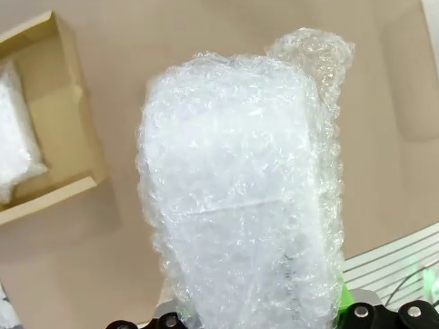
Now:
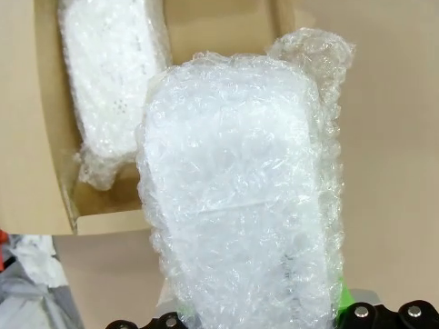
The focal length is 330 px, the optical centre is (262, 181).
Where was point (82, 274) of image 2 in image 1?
[5, 266]
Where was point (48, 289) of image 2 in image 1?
out of view
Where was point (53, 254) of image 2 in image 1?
[3, 298]
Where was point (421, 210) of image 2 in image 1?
hidden
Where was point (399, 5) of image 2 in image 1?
[159, 55]
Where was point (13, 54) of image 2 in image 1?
out of view
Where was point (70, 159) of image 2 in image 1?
out of view
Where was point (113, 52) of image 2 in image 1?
out of view
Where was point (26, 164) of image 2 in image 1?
out of view
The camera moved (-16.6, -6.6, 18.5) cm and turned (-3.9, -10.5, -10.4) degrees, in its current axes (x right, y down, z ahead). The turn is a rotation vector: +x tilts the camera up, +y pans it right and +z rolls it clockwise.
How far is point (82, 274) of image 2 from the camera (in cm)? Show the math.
Match in image 1: (5, 266)
Lens distortion: too large to triangulate
Depth ~ 32.3 cm
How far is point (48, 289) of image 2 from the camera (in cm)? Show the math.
Match in image 1: out of view, so can't triangulate
Depth ~ 129.1 cm
